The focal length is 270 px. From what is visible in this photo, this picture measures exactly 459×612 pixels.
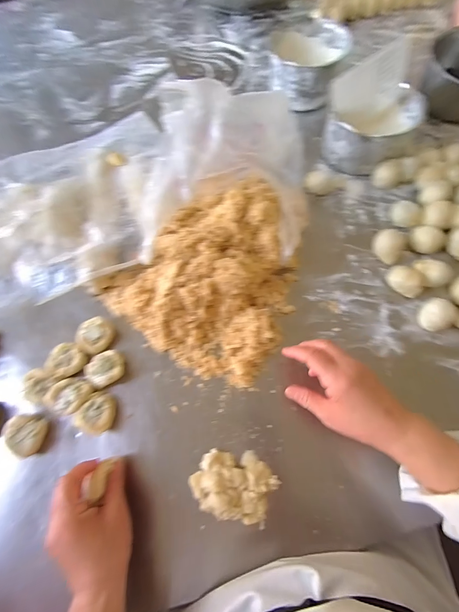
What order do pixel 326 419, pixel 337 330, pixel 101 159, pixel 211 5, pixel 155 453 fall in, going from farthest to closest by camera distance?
pixel 211 5
pixel 101 159
pixel 337 330
pixel 155 453
pixel 326 419

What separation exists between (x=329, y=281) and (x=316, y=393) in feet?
0.648

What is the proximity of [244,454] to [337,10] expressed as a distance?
3.233ft

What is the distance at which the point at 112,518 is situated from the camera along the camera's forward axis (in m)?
0.304

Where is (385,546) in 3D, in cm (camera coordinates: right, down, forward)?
(20.6, 31.7, 36.3)

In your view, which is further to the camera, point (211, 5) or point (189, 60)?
point (211, 5)

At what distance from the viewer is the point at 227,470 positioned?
0.345 metres

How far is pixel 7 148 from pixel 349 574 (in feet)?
2.972

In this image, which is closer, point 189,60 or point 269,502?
point 269,502

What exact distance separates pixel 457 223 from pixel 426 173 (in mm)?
104

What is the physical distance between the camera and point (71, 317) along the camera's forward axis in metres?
0.440

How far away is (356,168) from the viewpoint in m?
0.502

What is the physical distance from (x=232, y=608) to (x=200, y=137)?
1.853ft

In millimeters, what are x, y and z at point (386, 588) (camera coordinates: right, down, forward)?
(162, 292, 284)

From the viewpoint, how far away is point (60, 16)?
0.750 metres

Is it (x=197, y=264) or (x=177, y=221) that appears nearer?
(x=197, y=264)

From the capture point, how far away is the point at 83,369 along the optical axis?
0.405 meters

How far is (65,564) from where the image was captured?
0.908 feet

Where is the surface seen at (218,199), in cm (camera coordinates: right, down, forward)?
(-1.9, -17.6, 45.4)

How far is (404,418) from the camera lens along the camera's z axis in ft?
0.922

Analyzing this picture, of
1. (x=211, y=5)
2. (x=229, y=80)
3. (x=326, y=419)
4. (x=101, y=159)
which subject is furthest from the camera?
(x=211, y=5)

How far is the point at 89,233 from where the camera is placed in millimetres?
450

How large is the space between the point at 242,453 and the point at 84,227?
0.428 m
